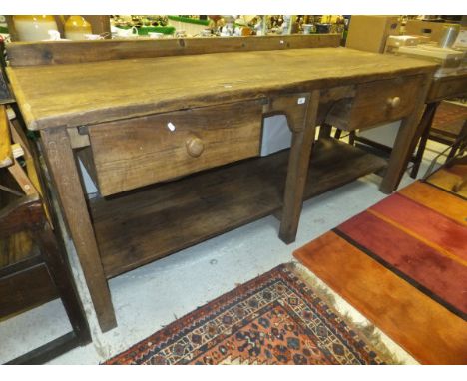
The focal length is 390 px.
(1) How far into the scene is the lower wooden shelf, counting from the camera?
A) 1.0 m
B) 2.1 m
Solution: B
